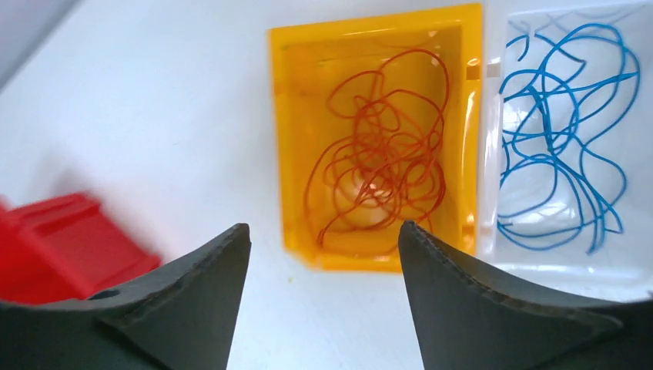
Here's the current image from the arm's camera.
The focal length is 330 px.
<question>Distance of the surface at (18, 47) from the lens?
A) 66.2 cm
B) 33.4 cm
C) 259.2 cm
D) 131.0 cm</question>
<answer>B) 33.4 cm</answer>
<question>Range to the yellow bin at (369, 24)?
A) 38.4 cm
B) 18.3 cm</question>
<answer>B) 18.3 cm</answer>
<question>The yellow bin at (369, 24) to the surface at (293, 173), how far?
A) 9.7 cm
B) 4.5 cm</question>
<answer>A) 9.7 cm</answer>
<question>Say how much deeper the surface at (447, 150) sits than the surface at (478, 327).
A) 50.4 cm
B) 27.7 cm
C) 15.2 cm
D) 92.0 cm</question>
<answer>C) 15.2 cm</answer>
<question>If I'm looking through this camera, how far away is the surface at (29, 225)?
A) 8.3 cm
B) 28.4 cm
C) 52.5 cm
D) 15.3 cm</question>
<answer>B) 28.4 cm</answer>
